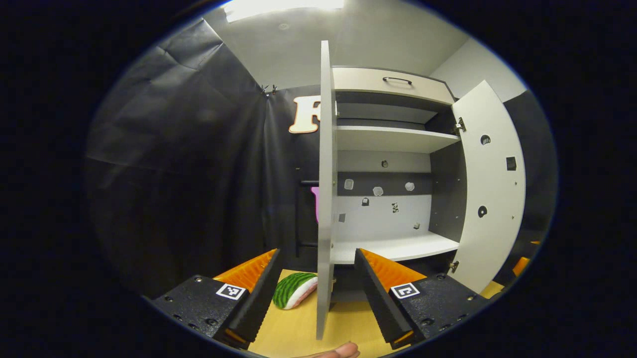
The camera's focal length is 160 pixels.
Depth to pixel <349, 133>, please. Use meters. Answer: 0.470 m
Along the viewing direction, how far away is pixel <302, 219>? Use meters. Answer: 0.919 m
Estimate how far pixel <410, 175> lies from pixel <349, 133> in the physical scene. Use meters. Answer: 0.455 m
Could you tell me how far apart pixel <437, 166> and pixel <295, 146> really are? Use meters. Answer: 0.802 m
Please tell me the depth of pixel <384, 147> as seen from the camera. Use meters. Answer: 0.632 m
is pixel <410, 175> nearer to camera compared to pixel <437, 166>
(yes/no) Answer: No
